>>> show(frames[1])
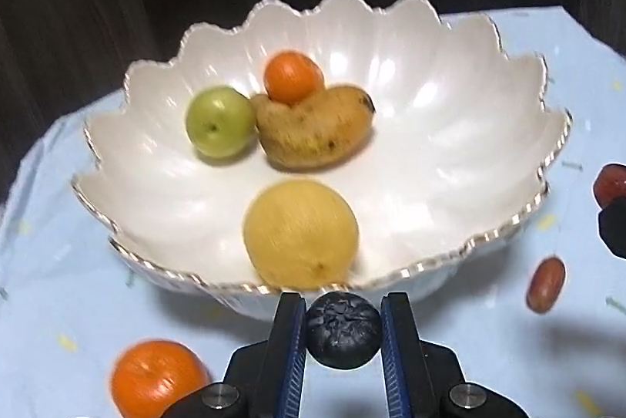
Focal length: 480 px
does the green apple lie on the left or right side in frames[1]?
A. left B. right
A
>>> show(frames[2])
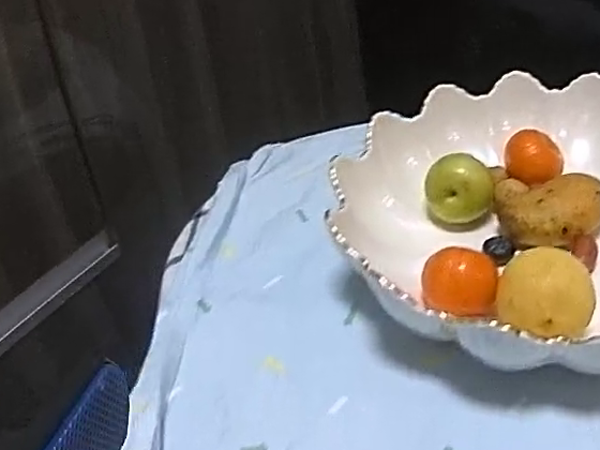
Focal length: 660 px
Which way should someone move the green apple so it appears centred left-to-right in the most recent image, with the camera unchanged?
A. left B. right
A
